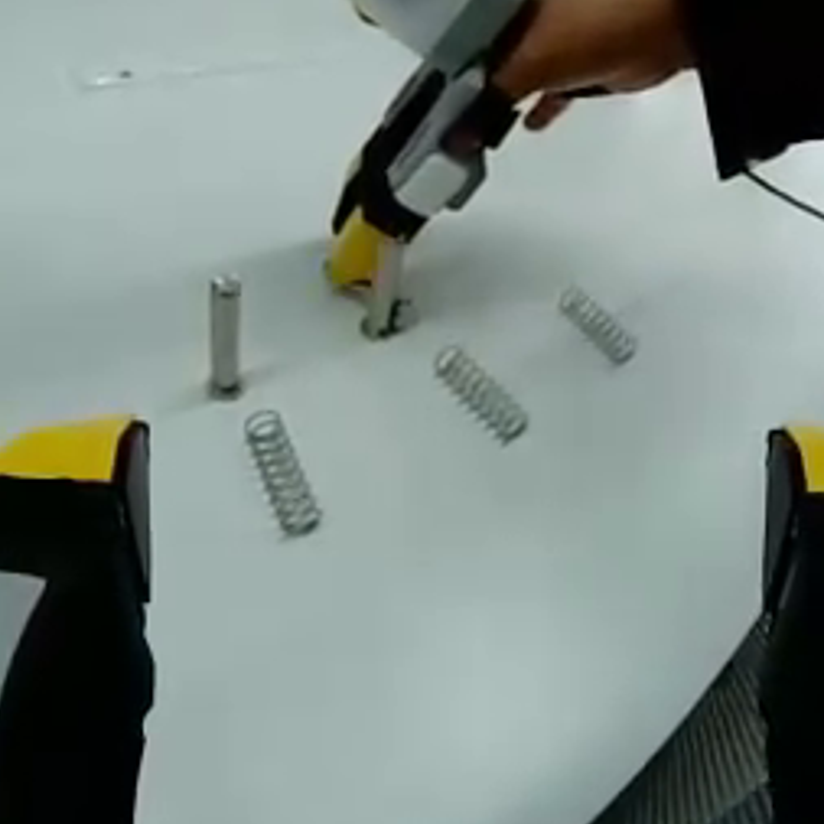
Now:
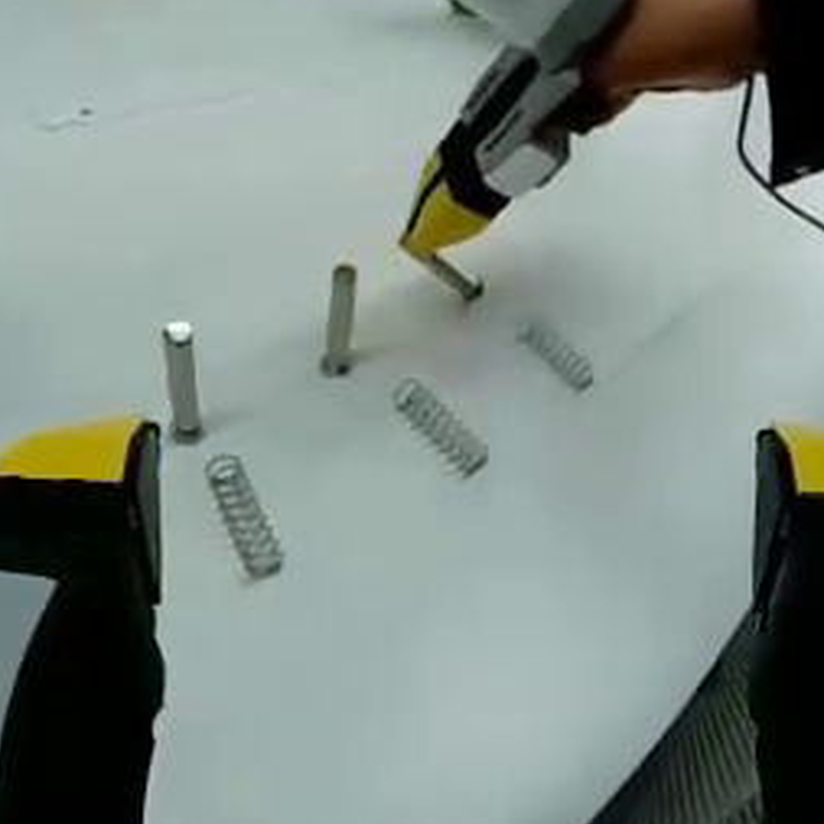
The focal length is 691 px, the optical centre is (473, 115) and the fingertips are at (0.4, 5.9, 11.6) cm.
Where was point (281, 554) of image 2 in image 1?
[318, 511]
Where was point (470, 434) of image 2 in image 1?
[511, 401]
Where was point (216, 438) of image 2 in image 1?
[257, 392]
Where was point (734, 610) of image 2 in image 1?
[747, 611]
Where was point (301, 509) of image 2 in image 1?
[338, 472]
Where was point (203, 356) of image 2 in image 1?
[244, 311]
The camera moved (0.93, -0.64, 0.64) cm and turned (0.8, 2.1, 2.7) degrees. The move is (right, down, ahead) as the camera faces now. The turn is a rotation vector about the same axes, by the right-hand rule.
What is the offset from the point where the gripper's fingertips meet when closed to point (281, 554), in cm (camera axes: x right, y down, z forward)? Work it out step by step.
Same point in image 1: (318, 511)
Lens distortion: too large to triangulate
Depth ≈ 21.2 cm
Right of the camera ≈ -7.1 cm
Down from the camera ≈ 16.3 cm
Offset = (right, down, depth) - fingertips = (-7.1, 16.3, 21.2) - (0.4, 5.9, 11.6) = (-7.5, 10.4, 9.6) cm
Is that point where the fingertips would close? no
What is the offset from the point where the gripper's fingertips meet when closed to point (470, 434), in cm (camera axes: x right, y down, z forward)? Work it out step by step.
Same point in image 1: (511, 401)
Lens distortion: too large to triangulate
Depth ≈ 28.5 cm
Right of the camera ≈ -0.1 cm
Down from the camera ≈ 14.2 cm
Offset = (right, down, depth) - fingertips = (-0.1, 14.2, 28.5) - (0.4, 5.9, 11.6) = (-0.5, 8.3, 16.9) cm
Is that point where the fingertips would close? no
